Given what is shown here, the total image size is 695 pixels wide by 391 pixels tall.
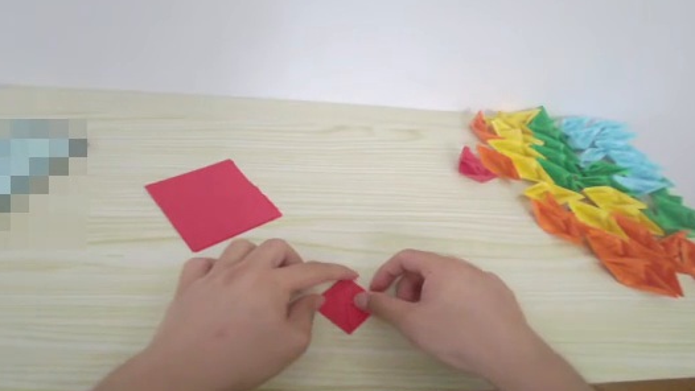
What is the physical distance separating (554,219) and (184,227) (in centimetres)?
35.5

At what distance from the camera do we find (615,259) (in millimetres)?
405

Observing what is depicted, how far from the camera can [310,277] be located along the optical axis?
31.1cm

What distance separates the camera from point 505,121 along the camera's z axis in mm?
511

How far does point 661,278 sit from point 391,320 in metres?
0.280

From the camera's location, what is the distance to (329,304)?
345 mm

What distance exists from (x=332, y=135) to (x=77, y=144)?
0.809 feet

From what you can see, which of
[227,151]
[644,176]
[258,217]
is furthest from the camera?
[644,176]

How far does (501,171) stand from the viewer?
465 mm

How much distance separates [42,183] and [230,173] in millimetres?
161

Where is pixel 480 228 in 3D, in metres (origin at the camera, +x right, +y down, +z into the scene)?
(0.132, 0.041, 0.416)

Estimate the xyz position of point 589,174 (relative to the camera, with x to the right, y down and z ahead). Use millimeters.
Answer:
(280, -34, 473)

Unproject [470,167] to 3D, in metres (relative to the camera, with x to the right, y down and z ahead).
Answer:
(0.138, -0.042, 0.460)

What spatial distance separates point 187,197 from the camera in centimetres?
38.7

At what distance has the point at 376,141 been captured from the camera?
467 millimetres

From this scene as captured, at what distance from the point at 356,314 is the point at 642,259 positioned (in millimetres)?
286

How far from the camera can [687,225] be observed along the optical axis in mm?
448

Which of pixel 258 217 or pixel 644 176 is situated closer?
pixel 258 217

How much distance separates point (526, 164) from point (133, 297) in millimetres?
422

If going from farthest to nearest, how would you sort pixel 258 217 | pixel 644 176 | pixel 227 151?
pixel 644 176 > pixel 227 151 > pixel 258 217

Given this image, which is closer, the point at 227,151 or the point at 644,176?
the point at 227,151

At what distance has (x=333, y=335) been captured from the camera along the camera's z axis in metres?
0.330
